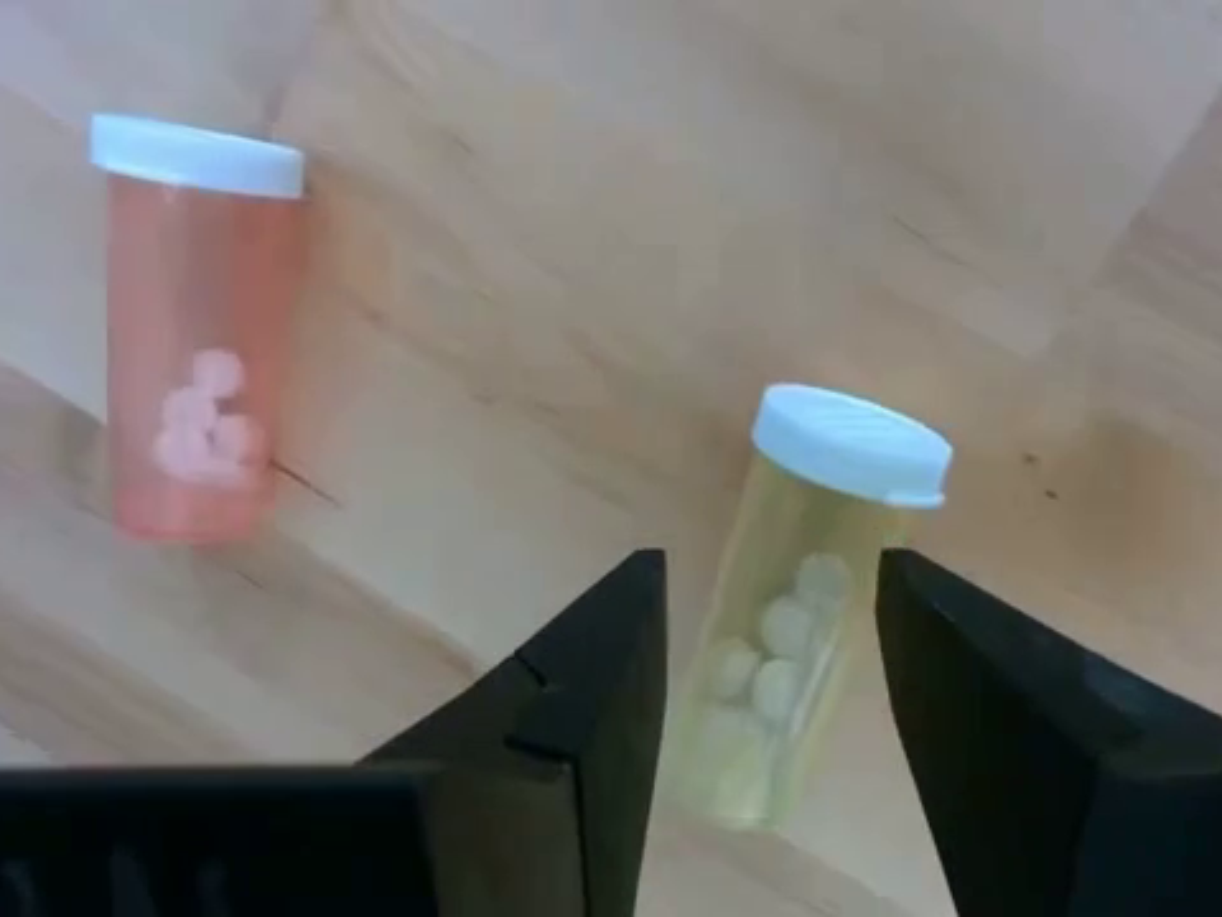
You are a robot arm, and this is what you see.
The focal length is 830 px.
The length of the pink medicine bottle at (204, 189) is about 6.7 centimetres.
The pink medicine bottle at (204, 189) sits 11.4 centimetres from the camera.
